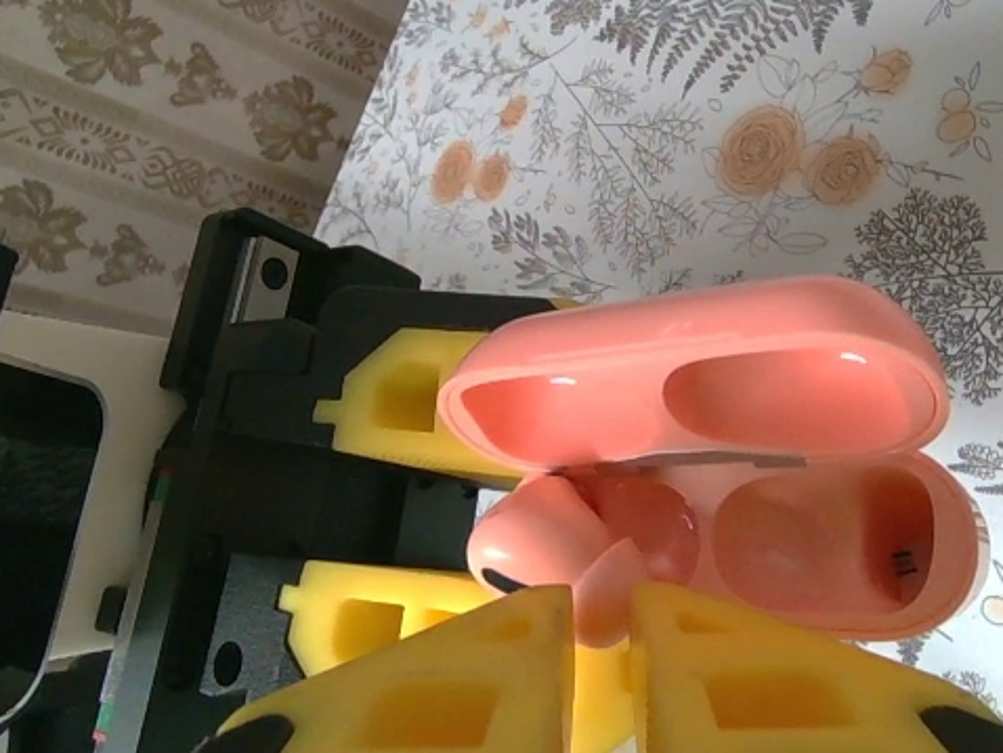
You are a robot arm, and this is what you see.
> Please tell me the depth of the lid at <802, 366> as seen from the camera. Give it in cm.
The camera is 8.9 centimeters from the lid at <802, 366>.
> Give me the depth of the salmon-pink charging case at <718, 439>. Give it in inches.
3.8 inches from the camera.
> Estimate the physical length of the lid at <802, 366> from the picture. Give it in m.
Around 0.055 meters long.
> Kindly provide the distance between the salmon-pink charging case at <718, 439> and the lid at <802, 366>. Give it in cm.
My estimate is 1.4 centimeters.
